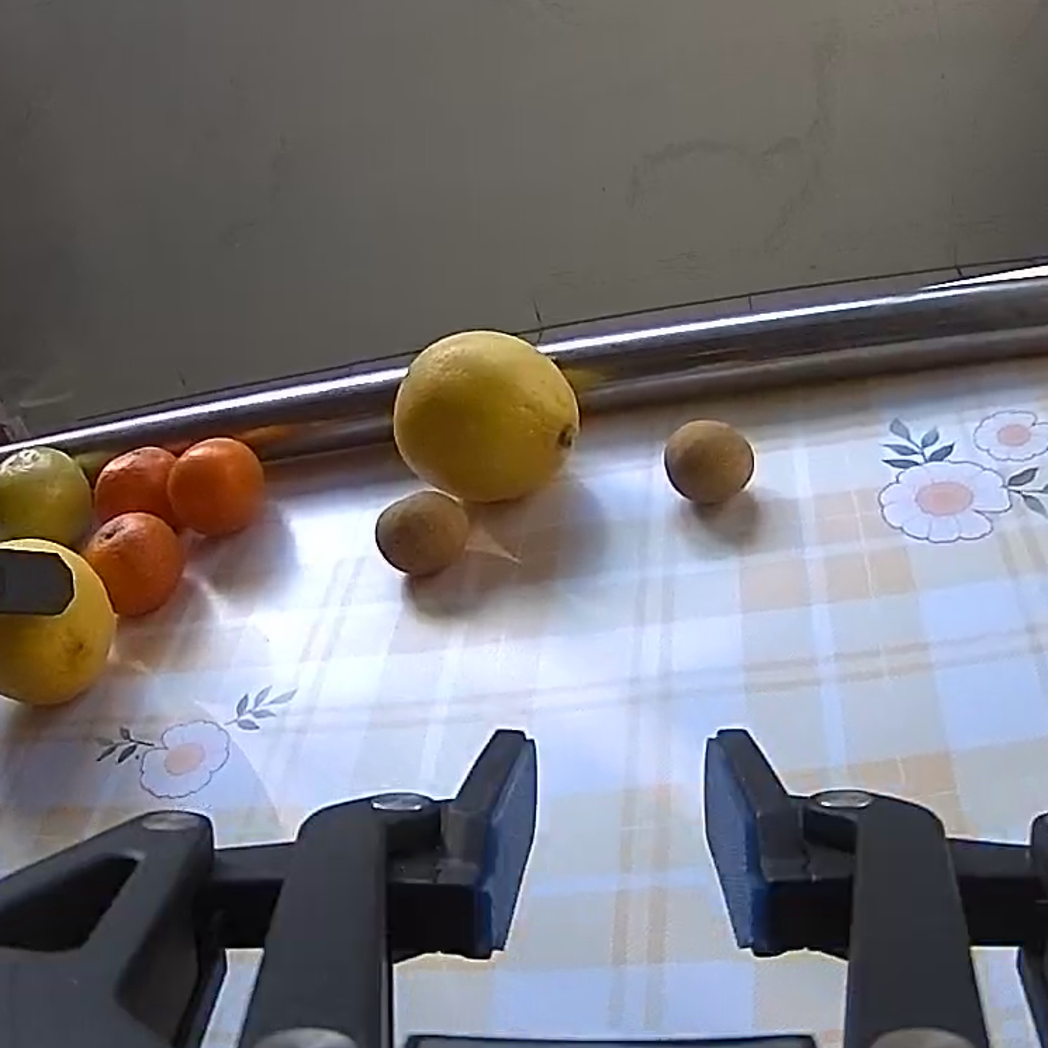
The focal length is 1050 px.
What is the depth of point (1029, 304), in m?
0.333
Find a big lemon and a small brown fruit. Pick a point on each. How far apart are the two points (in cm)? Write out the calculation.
Big lemon: at (481, 414), depth ≈ 31.1 cm
Small brown fruit: at (708, 459), depth ≈ 30.3 cm
Gap in the image plane ≈ 6.8 cm
Depth gap = 31.1 − 30.3 = 0.8 cm
Distance = √(gap in the image plane² + depth gap²) = √(6.8² + 0.8²) = 6.8 cm
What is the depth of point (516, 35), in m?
1.159
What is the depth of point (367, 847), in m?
0.084
